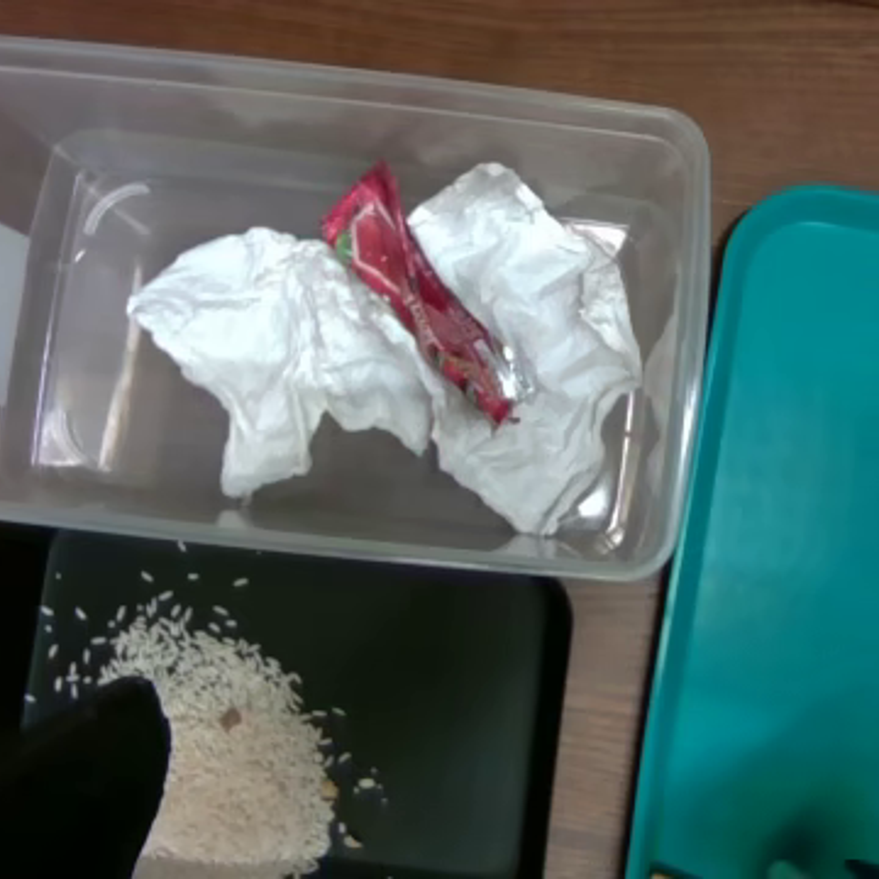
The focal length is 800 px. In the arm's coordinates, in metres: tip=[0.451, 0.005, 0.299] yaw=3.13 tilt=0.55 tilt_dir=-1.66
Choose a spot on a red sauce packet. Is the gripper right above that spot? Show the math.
Red sauce packet: pixel (421, 299)
Spot straight below the gripper: (521, 580)
Offset right in the picture ≈ -0.046 m
Offset up in the picture ≈ 0.124 m
Picture right, in the arm's axes = (cos(yaw), sin(yaw)) = (cos(3.13), sin(3.13)) = (-1.000, 0.012)
Picture up, in the arm's axes = (-sin(yaw), cos(yaw)) = (-0.012, -1.000)
Move = offset right × picture right + offset up × picture up = -0.046 × (-1.000, 0.012) + 0.124 × (-0.012, -1.000) = (0.045, -0.125) m
New position = tip + move = (0.451, 0.005) + (0.045, -0.125) = (0.496, -0.120) m
Distance to move = √(0.045² + (-0.125)²) = 0.133 m
Lined up (within 0.02 m)? 0.133 ≥ 0.02, so no
